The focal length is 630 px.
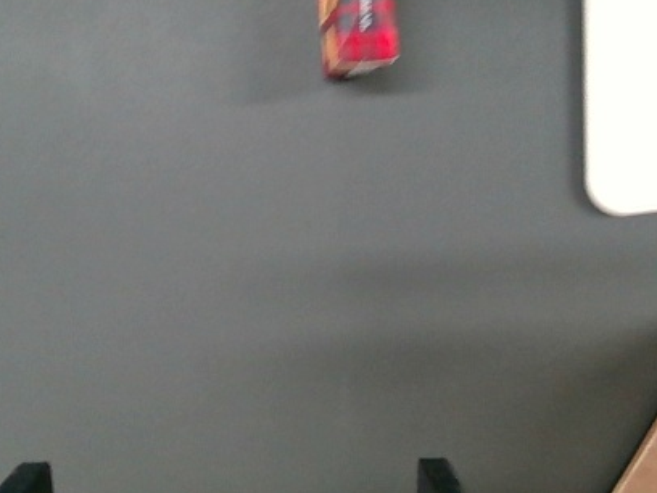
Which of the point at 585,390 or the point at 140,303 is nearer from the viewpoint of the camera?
the point at 140,303

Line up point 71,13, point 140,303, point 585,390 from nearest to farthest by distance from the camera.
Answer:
point 71,13
point 140,303
point 585,390

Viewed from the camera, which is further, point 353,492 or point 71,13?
point 353,492

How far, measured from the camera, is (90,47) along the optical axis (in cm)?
50.4

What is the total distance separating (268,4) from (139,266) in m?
0.25

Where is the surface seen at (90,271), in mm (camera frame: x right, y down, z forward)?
(-212, 22, 540)

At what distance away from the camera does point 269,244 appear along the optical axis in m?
0.55

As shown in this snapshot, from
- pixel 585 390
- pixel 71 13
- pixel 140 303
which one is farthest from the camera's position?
pixel 585 390

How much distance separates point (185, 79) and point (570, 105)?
12.74 inches

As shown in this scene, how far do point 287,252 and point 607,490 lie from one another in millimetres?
393

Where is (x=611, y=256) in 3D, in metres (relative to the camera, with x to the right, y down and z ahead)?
(0.250, 0.010, 0.576)

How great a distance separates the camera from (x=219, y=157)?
1.739 feet

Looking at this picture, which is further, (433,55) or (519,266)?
(519,266)

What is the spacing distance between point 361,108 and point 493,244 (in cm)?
16.7

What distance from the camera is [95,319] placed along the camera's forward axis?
0.55 meters

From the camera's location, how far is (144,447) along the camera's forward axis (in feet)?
1.89

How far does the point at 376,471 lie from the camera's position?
60.0 cm

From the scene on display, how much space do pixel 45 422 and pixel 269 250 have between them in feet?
0.89

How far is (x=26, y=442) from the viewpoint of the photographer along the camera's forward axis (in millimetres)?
567

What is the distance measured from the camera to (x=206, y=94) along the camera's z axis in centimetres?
51.9

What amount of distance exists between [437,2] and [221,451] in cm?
44.1

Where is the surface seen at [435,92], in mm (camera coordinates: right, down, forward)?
(88, -128, 535)

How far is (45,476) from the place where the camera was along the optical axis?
0.449 ft
